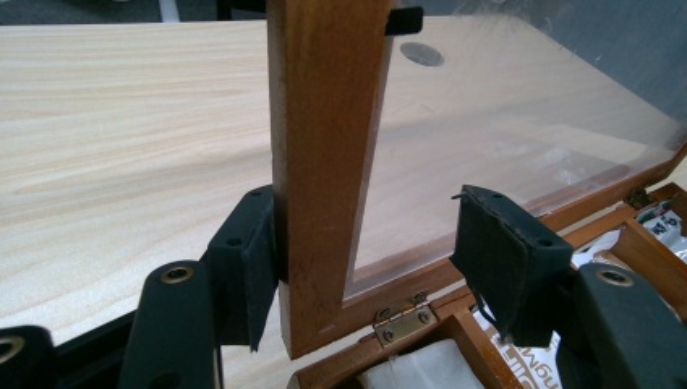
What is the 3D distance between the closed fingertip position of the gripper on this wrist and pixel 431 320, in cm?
4.8

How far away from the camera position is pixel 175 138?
0.23m

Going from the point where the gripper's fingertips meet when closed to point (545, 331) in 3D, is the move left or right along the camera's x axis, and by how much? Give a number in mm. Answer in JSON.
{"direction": "right", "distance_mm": 34}

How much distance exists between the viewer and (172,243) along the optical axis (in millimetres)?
182

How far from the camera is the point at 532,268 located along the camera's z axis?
7.2cm

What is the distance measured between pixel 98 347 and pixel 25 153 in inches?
7.85

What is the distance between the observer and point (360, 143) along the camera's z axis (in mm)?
67

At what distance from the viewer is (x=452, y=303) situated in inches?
5.32

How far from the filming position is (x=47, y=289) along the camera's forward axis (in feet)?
0.51

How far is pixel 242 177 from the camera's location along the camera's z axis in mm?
219

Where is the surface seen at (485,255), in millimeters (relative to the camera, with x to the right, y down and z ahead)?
(34, 15, 85)

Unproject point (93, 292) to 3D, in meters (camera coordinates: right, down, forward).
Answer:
(-0.114, 0.045, 0.159)

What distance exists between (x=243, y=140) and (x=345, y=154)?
0.19 metres

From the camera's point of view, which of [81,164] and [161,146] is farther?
[161,146]

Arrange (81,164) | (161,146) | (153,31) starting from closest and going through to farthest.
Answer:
(81,164)
(161,146)
(153,31)

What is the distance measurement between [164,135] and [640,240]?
28.4 cm

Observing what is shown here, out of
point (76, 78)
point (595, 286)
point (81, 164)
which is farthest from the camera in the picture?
point (76, 78)

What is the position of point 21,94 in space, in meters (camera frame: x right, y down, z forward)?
(-0.208, -0.065, 0.226)

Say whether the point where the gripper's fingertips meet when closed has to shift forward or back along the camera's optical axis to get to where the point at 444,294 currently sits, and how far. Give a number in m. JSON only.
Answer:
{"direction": "forward", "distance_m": 0.021}

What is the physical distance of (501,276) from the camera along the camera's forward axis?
80mm

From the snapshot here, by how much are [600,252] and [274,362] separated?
17.6 centimetres

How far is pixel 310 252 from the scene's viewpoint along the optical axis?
0.261ft

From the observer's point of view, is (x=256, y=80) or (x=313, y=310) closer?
(x=313, y=310)

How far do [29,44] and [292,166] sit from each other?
31.5cm

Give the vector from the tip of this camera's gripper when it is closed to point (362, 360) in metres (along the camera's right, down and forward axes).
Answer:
(-0.003, 0.047, 0.002)

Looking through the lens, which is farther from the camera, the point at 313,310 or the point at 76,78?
the point at 76,78

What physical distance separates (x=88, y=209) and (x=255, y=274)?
15.9 centimetres
